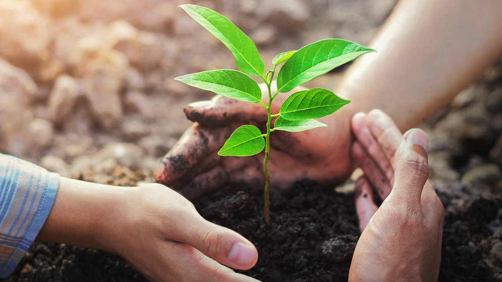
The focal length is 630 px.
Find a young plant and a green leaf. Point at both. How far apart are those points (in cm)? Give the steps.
Young plant: at (286, 82), depth ≈ 53.4 cm
Green leaf: at (316, 61), depth ≈ 52.3 cm
Difference in the image plane ≈ 3.0 cm
Depth difference = 53.4 - 52.3 = 1.1 cm
Total distance = sqrt(difference in the image plane^2 + depth difference^2) = sqrt(3.0^2 + 1.1^2) = 3.2 cm
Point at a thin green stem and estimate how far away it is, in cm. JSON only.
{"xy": [267, 151], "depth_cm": 55.5}
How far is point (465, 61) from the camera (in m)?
0.770
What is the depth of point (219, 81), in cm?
52.7
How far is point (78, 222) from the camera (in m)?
0.579
